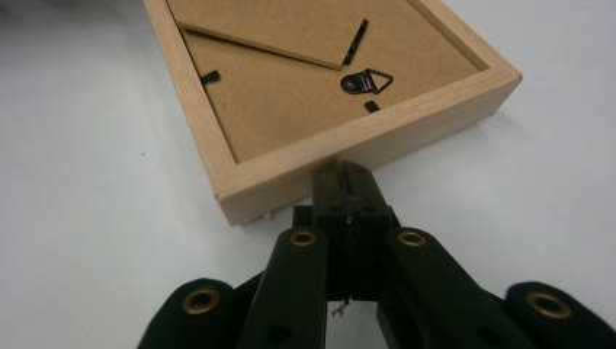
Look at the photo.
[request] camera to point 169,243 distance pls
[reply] 0.115 metres.
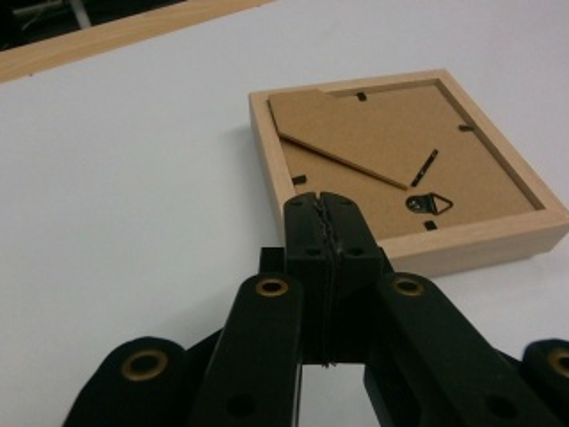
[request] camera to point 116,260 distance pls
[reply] 0.186 metres.
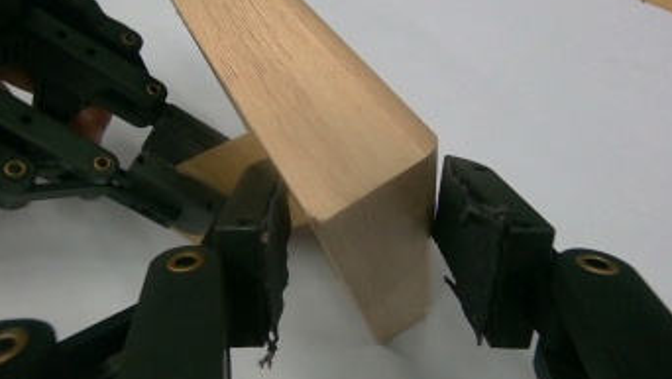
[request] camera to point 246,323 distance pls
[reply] 0.077 metres.
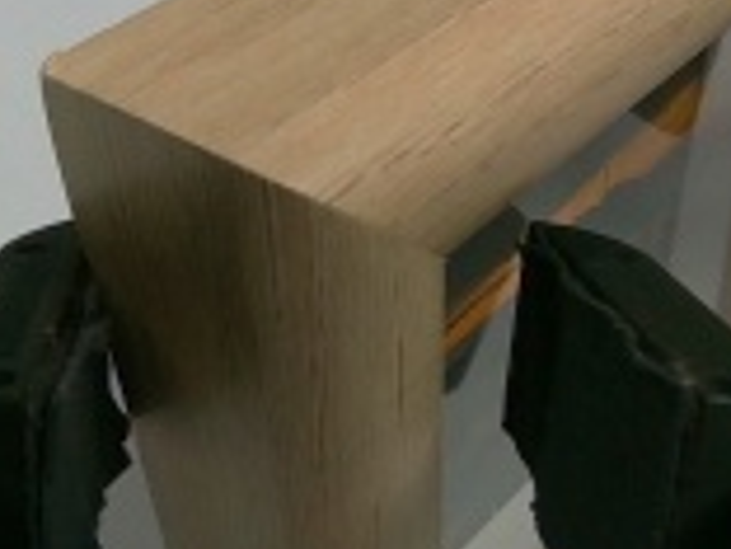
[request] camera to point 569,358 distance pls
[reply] 0.086 metres.
